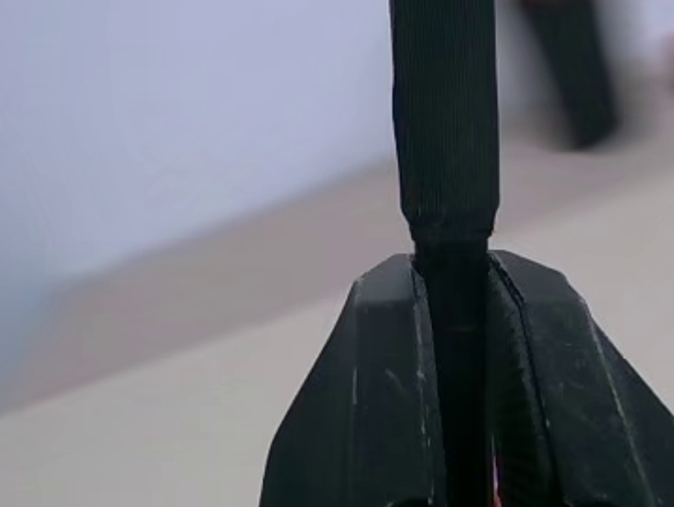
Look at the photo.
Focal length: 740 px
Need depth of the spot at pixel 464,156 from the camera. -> 0.092 m
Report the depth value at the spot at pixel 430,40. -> 0.090 m
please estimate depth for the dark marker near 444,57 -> 0.090 m
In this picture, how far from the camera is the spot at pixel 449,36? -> 0.089 m
